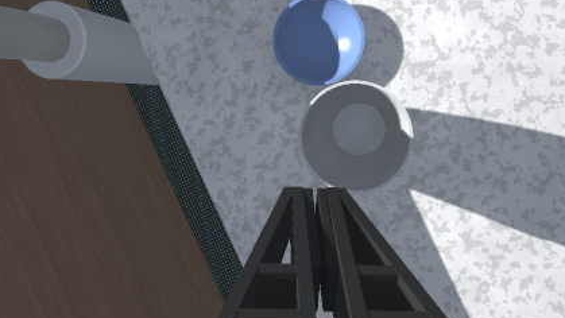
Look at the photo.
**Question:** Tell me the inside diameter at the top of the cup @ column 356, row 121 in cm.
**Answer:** approx. 9.2 cm

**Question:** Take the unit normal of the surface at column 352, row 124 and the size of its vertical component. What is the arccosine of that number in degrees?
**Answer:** approx. 0°

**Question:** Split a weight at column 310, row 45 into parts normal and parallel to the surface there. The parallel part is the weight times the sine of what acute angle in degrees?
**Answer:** approx. 0°

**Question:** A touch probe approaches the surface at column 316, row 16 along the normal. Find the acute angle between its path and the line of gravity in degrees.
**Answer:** approx. 27°

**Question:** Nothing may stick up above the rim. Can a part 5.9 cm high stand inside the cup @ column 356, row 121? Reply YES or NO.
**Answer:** YES

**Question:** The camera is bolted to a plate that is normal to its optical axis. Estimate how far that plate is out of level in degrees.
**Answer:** approx. 12°

